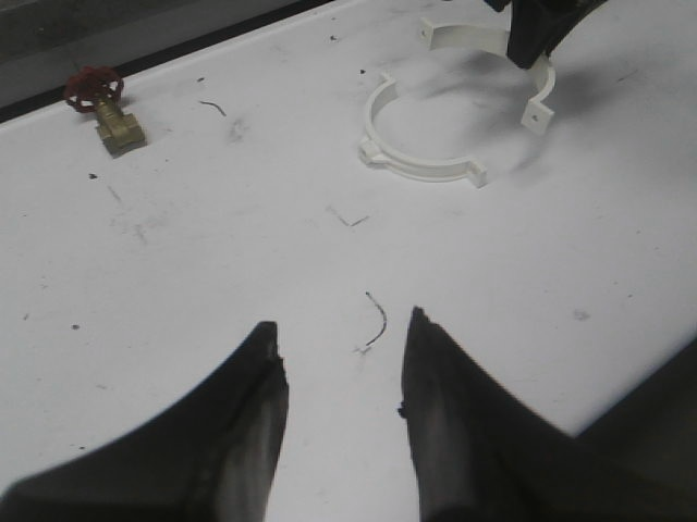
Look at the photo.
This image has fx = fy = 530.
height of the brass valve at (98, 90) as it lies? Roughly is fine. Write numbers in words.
five centimetres
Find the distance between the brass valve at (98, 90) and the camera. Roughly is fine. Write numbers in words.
forty-seven centimetres
